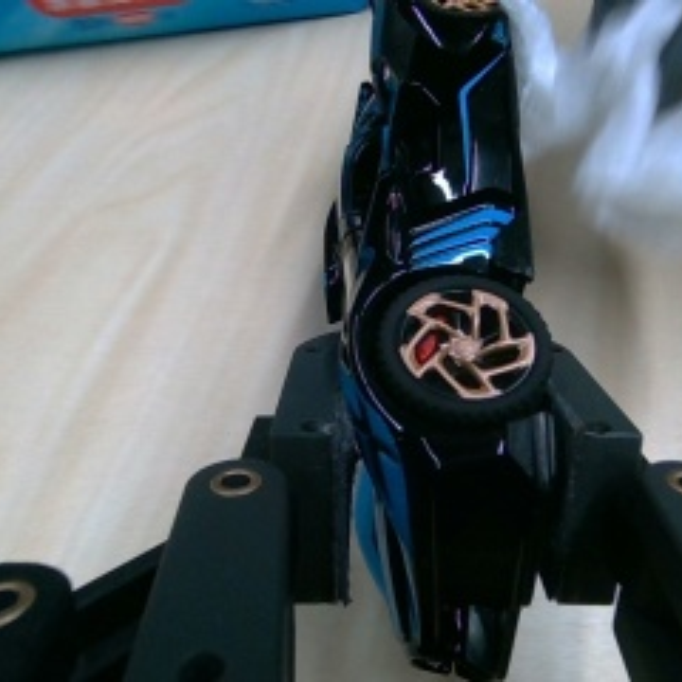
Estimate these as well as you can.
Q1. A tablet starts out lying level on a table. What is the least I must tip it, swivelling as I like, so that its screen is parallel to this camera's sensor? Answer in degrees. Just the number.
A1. 35

